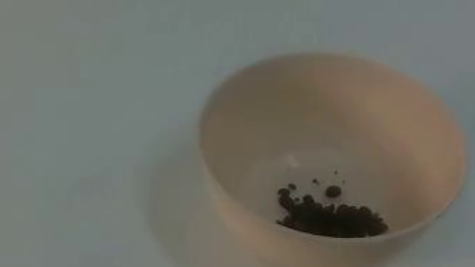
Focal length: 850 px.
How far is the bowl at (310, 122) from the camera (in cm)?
49.5
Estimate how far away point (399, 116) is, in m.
0.51
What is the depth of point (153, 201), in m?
0.53
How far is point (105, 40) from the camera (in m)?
0.63
